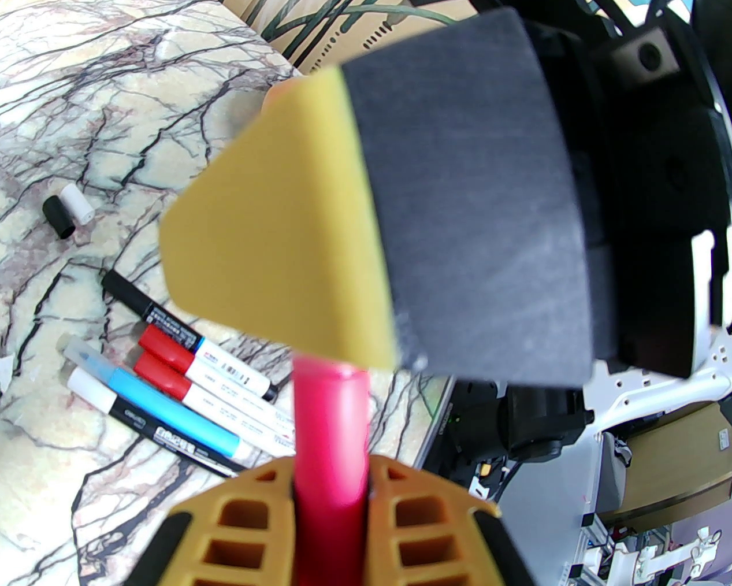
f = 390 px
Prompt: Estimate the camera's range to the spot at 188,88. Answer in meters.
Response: 0.332 meters.

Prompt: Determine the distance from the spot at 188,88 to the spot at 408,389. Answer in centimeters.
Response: 38.6 centimeters.

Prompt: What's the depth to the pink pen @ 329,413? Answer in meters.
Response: 0.068 meters.

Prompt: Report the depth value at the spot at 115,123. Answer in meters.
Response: 0.261 meters.

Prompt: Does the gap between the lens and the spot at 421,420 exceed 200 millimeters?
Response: Yes.

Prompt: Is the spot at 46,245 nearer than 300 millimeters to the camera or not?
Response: Yes.

